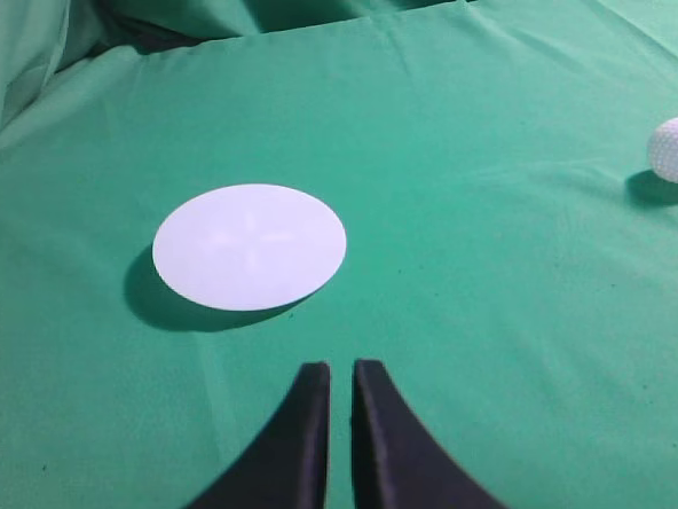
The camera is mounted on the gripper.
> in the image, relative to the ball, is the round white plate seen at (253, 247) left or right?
left
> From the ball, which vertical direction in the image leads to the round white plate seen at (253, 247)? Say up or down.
down
